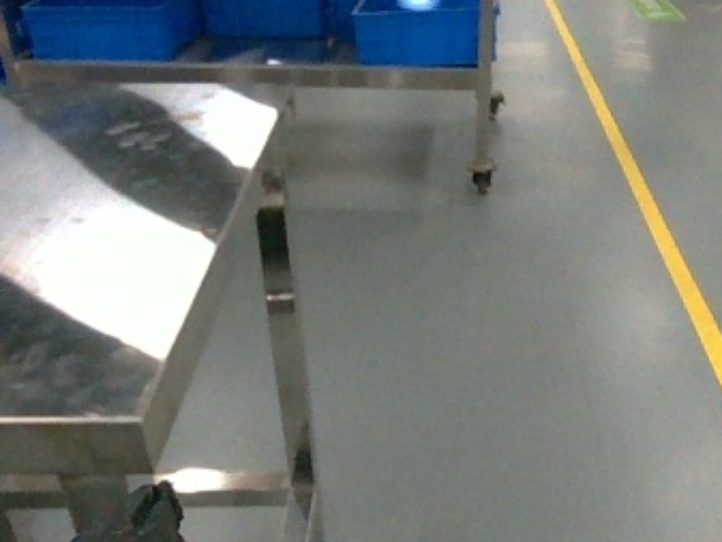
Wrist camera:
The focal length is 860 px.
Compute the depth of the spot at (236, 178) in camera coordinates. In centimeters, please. About 76.3 cm.
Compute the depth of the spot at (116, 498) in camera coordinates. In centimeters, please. About 48.3 cm.
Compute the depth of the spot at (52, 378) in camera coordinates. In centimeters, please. About 50.1 cm.
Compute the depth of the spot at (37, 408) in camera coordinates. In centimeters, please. About 47.6 cm.
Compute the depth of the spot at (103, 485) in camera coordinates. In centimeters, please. About 47.8 cm.
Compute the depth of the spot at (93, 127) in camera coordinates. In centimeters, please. About 90.3 cm.
